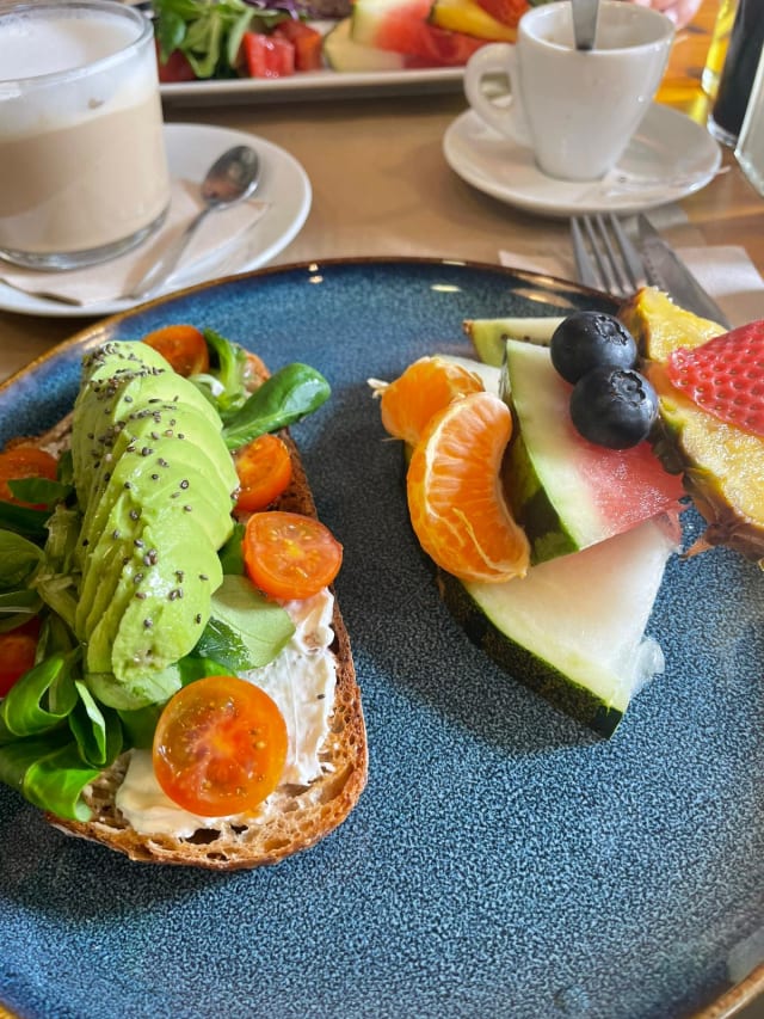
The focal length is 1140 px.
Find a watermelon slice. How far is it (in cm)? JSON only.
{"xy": [572, 467], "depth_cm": 33.1}
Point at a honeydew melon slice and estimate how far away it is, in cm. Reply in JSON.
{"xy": [577, 621], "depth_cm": 32.7}
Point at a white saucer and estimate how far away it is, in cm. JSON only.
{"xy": [624, 189], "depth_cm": 49.1}
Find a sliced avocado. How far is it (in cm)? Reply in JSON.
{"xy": [145, 522], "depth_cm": 29.0}
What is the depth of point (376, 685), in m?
0.327
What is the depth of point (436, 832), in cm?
29.6
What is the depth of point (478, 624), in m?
0.331
